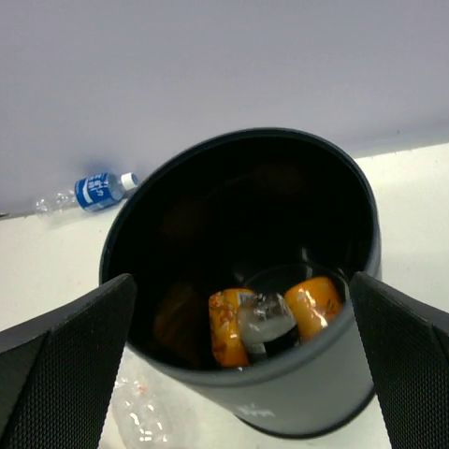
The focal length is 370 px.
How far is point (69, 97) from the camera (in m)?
0.597
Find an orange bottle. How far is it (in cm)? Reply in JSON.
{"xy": [314, 301], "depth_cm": 40.4}
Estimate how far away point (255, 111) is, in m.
0.599
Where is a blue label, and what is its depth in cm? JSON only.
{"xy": [92, 191], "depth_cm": 70.3}
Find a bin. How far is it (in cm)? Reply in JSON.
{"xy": [262, 210], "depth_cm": 41.0}
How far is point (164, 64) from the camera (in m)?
0.542
